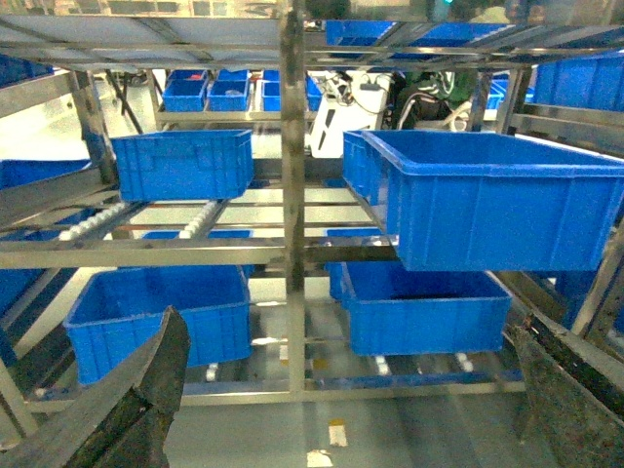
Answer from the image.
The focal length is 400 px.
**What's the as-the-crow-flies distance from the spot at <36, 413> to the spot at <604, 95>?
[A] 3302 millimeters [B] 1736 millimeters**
[B]

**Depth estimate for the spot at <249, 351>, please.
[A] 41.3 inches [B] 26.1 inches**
[A]

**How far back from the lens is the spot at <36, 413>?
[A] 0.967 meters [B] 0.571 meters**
[A]

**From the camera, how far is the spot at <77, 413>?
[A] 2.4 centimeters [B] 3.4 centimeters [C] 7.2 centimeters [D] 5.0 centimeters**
[C]

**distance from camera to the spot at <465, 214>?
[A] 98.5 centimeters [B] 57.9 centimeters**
[B]

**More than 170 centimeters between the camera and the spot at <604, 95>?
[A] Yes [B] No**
[B]

